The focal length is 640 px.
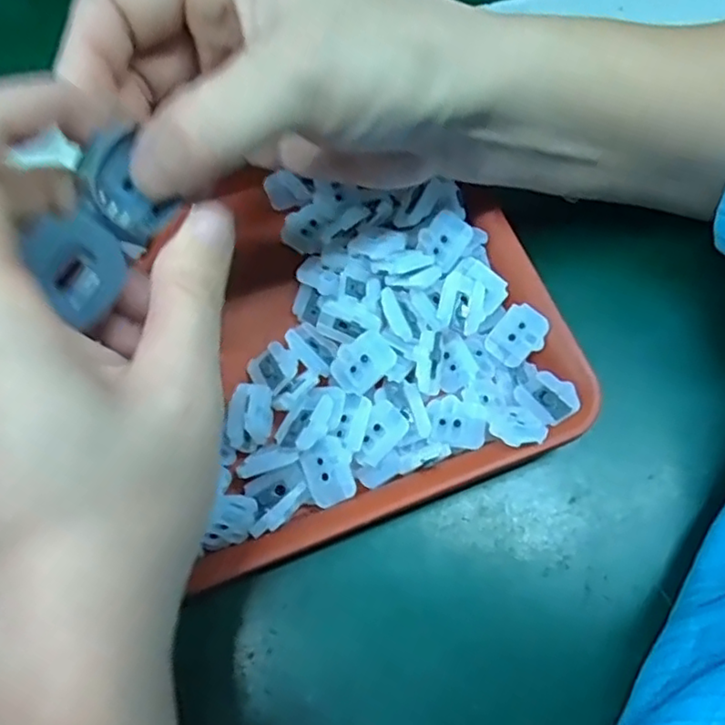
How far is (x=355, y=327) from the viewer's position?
0.23 meters

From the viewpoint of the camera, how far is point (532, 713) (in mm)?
213

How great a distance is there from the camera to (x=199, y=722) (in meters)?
0.20

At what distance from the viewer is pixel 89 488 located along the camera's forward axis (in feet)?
0.44

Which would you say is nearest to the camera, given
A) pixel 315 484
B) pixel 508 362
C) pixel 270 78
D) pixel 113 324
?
pixel 270 78

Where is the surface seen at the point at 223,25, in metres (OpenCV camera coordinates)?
(-0.039, -0.094, 0.179)

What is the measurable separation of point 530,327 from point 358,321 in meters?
0.06

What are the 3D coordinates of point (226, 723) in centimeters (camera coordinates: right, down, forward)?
(-4.2, 11.2, 19.9)

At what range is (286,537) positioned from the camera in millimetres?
200

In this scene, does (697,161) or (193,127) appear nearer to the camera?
(193,127)

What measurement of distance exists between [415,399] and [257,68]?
11.7 cm

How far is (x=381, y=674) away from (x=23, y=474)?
141 millimetres

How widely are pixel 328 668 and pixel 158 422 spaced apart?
12.1 centimetres

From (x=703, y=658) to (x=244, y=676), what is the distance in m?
0.14

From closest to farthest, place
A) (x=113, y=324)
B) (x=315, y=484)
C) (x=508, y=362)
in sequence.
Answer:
(x=113, y=324)
(x=315, y=484)
(x=508, y=362)

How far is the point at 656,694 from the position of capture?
18.1 centimetres

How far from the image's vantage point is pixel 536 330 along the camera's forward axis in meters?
0.23

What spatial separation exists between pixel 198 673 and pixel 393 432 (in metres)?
0.10

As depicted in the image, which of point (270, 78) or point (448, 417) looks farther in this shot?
point (448, 417)

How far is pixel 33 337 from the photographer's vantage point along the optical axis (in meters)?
0.13

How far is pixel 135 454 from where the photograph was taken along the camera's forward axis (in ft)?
0.45

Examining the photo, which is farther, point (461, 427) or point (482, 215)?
point (482, 215)

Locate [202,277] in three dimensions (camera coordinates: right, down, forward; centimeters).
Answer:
(-4.1, -2.2, 16.5)
